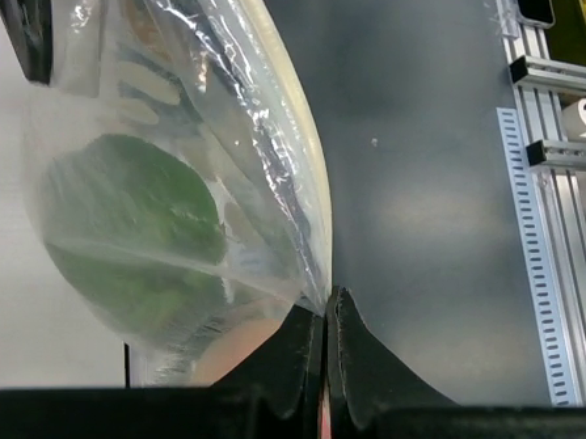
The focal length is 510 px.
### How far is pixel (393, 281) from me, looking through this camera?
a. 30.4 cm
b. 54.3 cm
b. 54.3 cm

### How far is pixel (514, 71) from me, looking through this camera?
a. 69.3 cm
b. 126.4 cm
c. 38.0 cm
a. 69.3 cm

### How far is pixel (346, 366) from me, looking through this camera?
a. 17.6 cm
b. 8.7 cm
b. 8.7 cm

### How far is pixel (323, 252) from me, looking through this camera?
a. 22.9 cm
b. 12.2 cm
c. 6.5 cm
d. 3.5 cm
b. 12.2 cm

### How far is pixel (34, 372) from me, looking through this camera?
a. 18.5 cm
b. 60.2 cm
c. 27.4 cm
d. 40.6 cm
d. 40.6 cm

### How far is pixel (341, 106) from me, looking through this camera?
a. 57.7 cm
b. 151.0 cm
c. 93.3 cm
a. 57.7 cm

